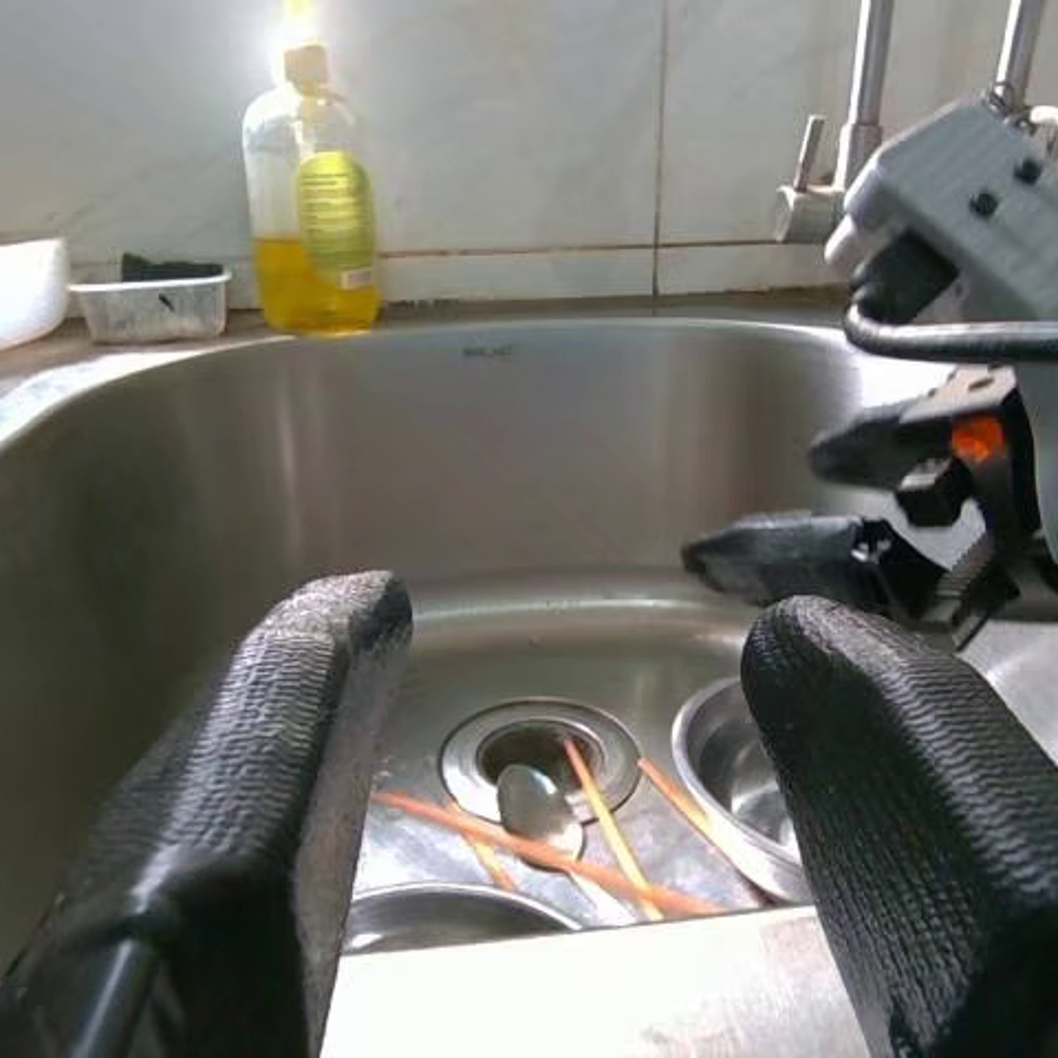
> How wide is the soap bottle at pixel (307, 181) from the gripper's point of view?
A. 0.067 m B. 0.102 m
A.
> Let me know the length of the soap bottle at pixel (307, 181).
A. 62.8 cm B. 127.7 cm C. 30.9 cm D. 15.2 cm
D.
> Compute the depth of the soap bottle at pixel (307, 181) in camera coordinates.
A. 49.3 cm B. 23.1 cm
A.
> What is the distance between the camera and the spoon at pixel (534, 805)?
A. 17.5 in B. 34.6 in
A.
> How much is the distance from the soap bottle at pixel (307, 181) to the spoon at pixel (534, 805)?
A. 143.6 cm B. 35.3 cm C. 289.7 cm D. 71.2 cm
B.
